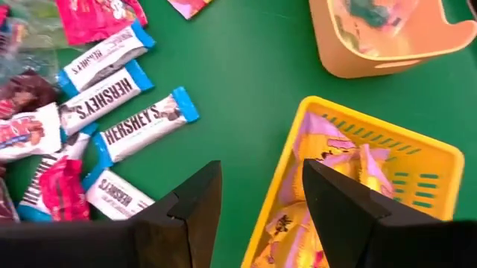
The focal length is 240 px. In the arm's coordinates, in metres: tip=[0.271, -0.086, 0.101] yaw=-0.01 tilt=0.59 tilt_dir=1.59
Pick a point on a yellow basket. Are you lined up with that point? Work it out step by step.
Yellow basket: at (425, 161)
Going straight down, the gripper lands at: (252, 182)
Offset right in the image ≈ 0.125 m
Offset up in the image ≈ 0.013 m
Image right, in the arm's axes = (cos(yaw), sin(yaw)) = (cos(-0.01), sin(-0.01)) = (1.000, -0.010)
Image up, in the arm's axes = (-sin(yaw), cos(yaw)) = (0.010, 1.000)
Move = offset right × image right + offset up × image up = 0.125 × (1.000, -0.010) + 0.013 × (0.010, 1.000) = (0.125, 0.012) m
Target = tip + move = (0.271, -0.086) + (0.125, 0.012) = (0.396, -0.074) m
Distance to move = √(0.125² + 0.012²) = 0.126 m
Lined up (within 0.02 m)? 0.126 ≥ 0.02, so no
